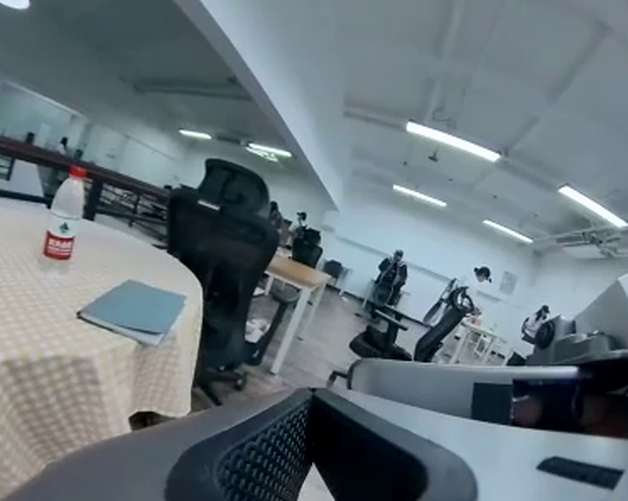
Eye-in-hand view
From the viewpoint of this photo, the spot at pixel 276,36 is 182 centimeters away.
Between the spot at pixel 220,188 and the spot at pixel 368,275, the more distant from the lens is the spot at pixel 368,275.
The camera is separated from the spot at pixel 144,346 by 37 centimeters.
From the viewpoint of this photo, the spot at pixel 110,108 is 417 centimeters away.
